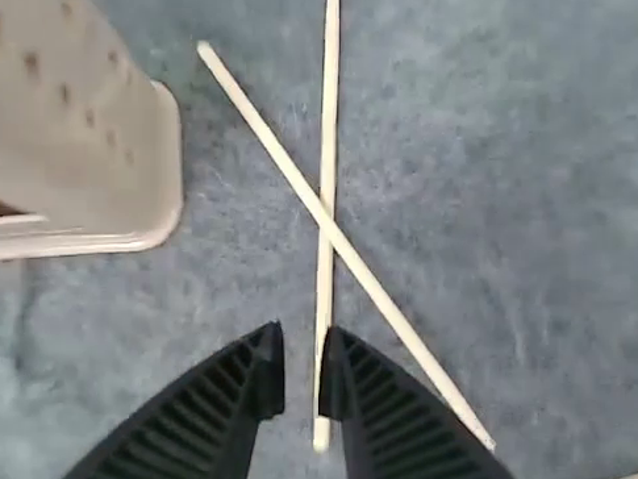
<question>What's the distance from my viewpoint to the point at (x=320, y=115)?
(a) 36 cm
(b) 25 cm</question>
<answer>b</answer>
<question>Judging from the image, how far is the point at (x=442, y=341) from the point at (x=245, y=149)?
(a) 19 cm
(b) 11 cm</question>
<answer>b</answer>
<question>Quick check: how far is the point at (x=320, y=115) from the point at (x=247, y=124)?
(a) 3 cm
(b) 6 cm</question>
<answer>a</answer>
